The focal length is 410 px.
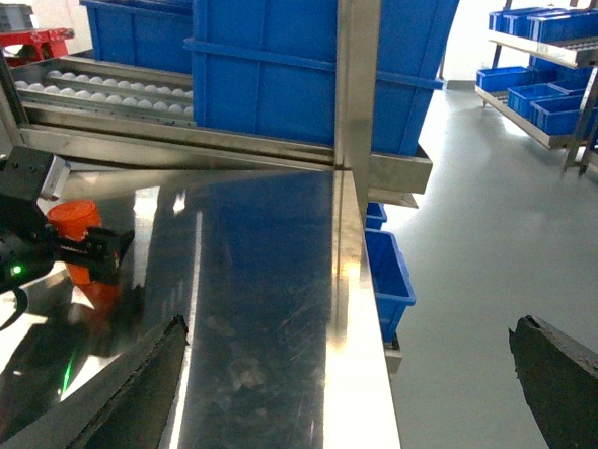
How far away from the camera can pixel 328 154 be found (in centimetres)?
78.0

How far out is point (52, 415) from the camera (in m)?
0.070

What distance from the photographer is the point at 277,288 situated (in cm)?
44.6

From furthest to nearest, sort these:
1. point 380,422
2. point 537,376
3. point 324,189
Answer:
point 324,189 → point 380,422 → point 537,376

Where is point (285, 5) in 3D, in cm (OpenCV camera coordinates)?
(-2.4, -37.8, 70.5)

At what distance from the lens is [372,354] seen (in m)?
0.359

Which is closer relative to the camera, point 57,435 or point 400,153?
point 57,435

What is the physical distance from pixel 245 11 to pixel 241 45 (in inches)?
2.17

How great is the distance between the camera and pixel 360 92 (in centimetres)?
67.6

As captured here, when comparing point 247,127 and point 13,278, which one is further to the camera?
point 247,127

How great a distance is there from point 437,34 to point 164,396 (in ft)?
2.512

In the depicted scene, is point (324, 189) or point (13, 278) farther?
point (324, 189)

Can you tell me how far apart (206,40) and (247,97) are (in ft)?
0.403

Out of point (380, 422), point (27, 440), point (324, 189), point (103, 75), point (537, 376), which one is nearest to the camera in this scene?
point (27, 440)

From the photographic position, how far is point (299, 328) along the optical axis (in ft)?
1.278

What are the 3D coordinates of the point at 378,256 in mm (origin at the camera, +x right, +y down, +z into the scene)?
(265, 109, 1342)

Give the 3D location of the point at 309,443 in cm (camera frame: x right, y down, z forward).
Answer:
(0.8, 15.8, 28.5)

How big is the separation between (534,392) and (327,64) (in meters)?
0.721

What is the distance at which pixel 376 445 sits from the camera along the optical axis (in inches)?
11.14

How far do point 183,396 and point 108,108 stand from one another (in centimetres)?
82.9

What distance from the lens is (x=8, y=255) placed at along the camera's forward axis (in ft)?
1.171

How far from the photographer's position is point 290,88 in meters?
0.771

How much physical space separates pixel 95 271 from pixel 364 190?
49.4 centimetres
